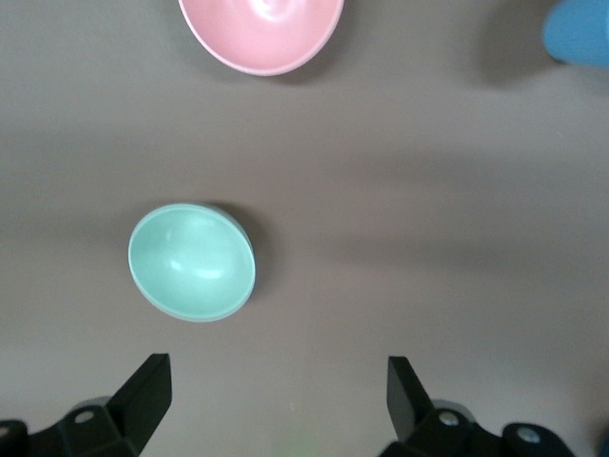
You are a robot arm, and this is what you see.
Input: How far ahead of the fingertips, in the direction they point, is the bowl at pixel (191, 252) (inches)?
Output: about 11.1 inches
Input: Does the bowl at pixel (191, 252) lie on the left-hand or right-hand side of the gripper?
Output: left
